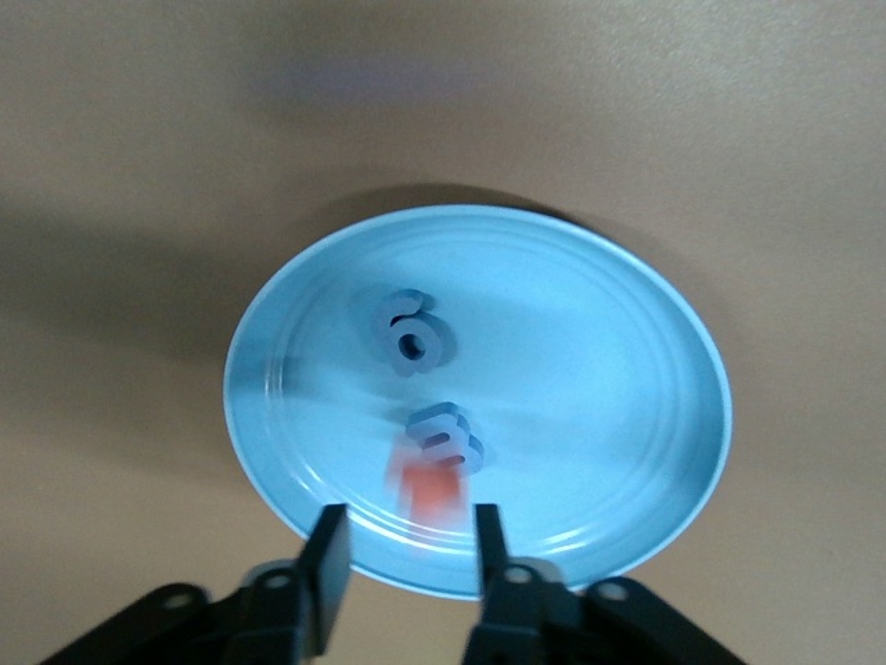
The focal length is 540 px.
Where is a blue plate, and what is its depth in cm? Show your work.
Pixel: (583, 373)
Endpoints: (228, 426), (724, 372)
Apparent size = sqrt((724 - 228)^2 + (426 - 372)^2) = 499 px
True size ≈ 18.8 cm
Distance = focal length * true size / apparent size = 540 * 18.8 / 499 = 20.3 cm
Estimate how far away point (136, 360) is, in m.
0.240
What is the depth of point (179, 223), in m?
0.203
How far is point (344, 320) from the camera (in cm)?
20.9
